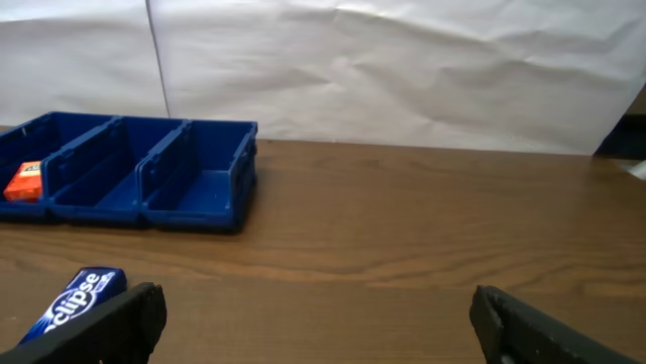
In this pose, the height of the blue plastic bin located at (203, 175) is 8.3 cm.
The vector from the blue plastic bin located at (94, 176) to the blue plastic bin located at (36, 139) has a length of 10.7 cm.
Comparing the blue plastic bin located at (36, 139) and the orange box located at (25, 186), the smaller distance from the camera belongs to the orange box.
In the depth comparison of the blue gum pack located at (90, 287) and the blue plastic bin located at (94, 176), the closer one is the blue gum pack.
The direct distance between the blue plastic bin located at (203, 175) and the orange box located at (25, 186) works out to 19.9 cm.
